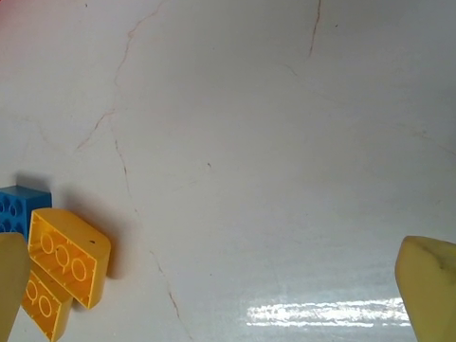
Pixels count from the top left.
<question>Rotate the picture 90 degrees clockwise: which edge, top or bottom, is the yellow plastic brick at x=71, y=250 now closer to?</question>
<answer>top</answer>
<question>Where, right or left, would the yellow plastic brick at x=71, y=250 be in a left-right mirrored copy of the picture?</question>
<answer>right</answer>
